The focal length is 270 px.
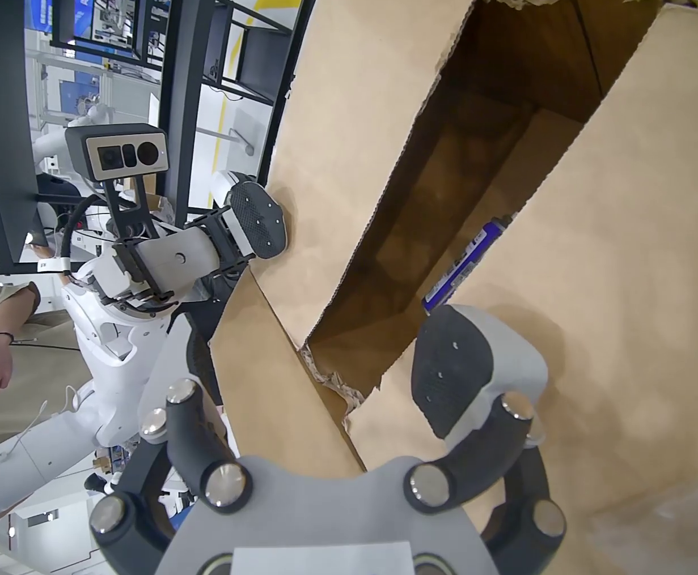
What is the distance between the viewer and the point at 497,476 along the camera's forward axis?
0.060 m

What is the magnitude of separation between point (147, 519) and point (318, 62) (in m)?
0.234

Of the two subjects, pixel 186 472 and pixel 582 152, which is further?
pixel 582 152

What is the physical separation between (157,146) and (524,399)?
0.283 metres

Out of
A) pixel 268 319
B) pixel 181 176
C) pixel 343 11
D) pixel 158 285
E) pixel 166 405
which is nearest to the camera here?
pixel 166 405

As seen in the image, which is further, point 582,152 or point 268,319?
point 268,319

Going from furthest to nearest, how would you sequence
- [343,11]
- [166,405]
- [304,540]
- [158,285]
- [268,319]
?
1. [268,319]
2. [158,285]
3. [343,11]
4. [166,405]
5. [304,540]

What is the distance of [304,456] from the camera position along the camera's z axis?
0.638 ft

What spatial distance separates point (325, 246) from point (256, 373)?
132 millimetres

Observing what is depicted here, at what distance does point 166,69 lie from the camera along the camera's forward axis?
0.616 metres

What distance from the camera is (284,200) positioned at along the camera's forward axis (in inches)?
8.97

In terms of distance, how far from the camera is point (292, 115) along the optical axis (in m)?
0.204

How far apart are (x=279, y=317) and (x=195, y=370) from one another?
160 mm

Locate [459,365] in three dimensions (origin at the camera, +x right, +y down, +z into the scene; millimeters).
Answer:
(33, 24, 85)

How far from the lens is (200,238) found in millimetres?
215

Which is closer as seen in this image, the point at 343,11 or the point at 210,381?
the point at 210,381

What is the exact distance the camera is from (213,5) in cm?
42.4

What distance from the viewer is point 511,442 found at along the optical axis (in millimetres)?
64

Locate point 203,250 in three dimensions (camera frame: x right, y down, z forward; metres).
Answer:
(-0.117, -0.028, 0.216)

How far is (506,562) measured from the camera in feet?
0.193

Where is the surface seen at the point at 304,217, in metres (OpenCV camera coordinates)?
(-0.036, -0.052, 0.212)

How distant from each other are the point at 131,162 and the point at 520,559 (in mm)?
295
